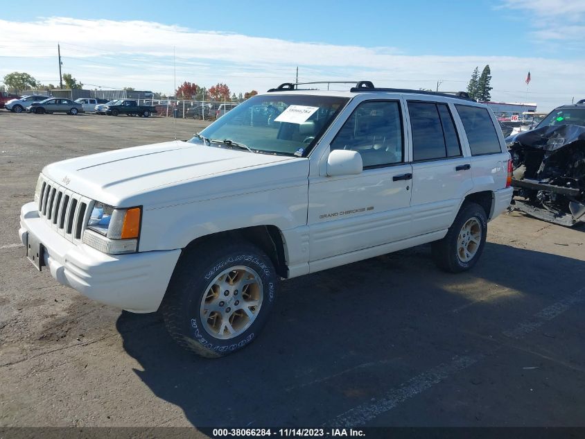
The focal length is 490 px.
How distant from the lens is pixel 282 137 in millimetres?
4137

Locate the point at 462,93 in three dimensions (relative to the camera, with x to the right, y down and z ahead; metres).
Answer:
(2.07, -1.53, 5.92)

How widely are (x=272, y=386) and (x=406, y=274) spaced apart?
280 cm

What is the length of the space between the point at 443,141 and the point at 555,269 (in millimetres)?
2527

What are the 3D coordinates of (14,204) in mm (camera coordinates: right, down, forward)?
(-4371, -239, 7622)

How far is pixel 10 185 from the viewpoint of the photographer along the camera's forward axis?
9.02m

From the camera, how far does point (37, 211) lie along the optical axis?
3.96 metres

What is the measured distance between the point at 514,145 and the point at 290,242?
6.99 meters

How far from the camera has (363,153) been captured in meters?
4.28

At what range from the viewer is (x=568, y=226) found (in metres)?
8.48

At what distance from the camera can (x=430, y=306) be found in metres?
4.75

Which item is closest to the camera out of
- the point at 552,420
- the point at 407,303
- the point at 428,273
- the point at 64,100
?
the point at 552,420

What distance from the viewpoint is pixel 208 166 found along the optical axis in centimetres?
358

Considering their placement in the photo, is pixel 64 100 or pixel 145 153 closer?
pixel 145 153

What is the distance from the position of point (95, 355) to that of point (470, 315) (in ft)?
10.9

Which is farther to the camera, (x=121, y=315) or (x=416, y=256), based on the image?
(x=416, y=256)

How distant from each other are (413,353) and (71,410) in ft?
8.05

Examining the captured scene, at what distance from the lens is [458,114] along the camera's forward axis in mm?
5388

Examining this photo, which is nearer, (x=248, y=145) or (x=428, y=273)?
(x=248, y=145)

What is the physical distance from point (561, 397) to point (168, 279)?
110 inches

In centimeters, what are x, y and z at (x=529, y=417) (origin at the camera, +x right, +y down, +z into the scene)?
(152, 127, 311)

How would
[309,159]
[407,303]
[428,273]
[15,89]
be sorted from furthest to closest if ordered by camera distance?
[15,89]
[428,273]
[407,303]
[309,159]

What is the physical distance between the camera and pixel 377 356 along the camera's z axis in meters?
3.73
